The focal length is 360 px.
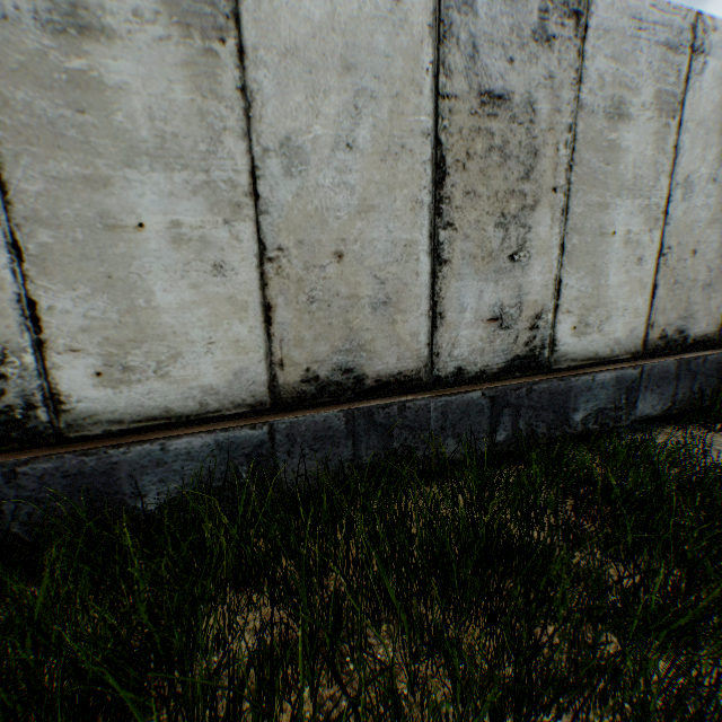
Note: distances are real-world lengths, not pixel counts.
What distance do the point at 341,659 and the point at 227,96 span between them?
2991mm

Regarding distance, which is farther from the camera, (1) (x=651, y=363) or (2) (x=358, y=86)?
(1) (x=651, y=363)

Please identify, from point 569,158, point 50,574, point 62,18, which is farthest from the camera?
point 569,158

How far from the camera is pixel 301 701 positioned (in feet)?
4.01

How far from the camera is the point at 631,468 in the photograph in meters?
2.78

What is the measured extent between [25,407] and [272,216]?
1.78 m

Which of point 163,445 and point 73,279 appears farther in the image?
point 163,445

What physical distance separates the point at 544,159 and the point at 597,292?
1.29 meters

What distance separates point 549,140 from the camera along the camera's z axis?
2783 millimetres

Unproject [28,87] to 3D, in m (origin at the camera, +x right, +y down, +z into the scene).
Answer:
(-1.61, -1.32, 1.75)

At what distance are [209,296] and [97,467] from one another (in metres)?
1.23

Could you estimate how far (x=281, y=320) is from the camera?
2393 mm

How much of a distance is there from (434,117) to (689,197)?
2807 millimetres

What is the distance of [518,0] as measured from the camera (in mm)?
2463

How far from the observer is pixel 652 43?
9.54 ft

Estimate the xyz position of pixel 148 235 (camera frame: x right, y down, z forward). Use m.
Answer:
(-1.20, -0.71, 2.04)

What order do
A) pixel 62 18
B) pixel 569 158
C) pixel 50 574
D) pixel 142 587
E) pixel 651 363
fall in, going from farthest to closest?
pixel 651 363
pixel 569 158
pixel 50 574
pixel 62 18
pixel 142 587

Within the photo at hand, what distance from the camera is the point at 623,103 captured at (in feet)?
9.64

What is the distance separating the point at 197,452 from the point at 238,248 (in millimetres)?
1334

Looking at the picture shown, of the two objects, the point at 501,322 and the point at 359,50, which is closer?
the point at 359,50

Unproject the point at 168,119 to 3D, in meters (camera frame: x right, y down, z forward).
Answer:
(-1.04, -1.31, 1.96)

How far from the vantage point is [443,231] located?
2.65 metres

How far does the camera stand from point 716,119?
333cm
